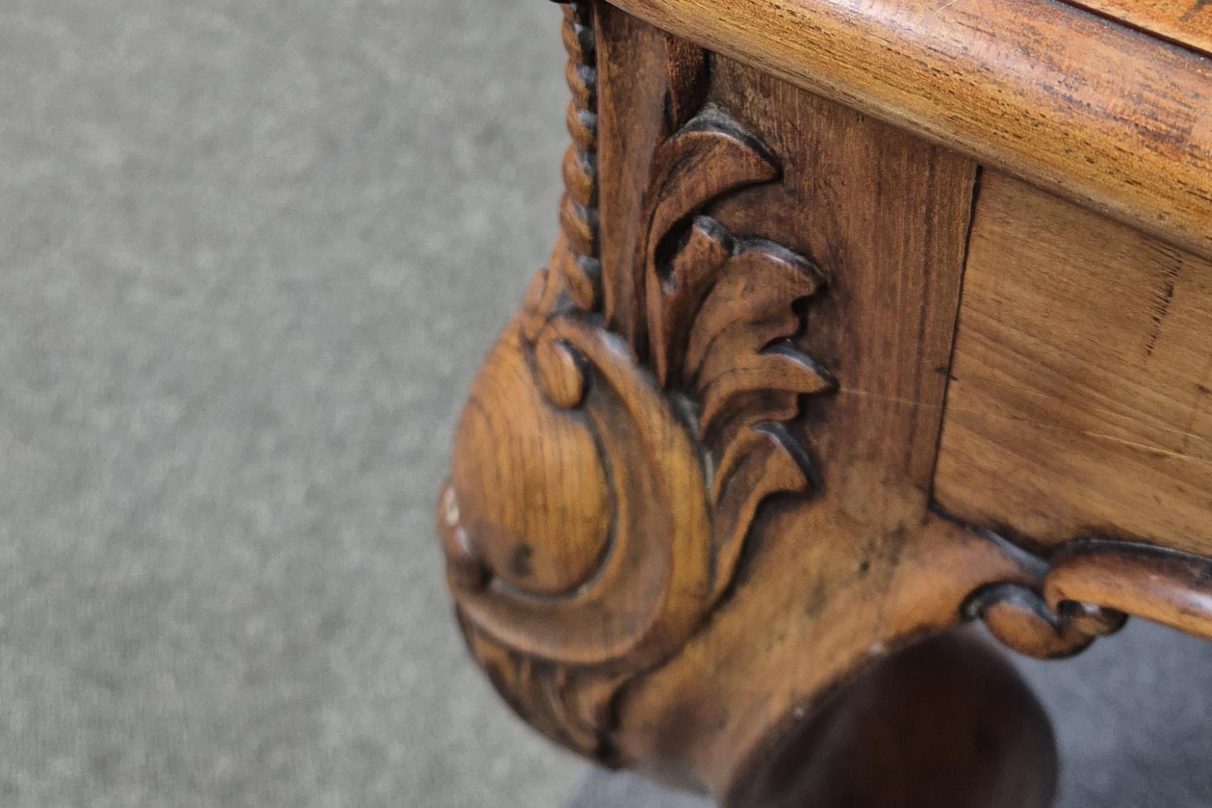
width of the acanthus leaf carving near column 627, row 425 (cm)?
11.6 cm.
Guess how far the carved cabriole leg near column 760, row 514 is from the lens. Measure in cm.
81.5 cm.
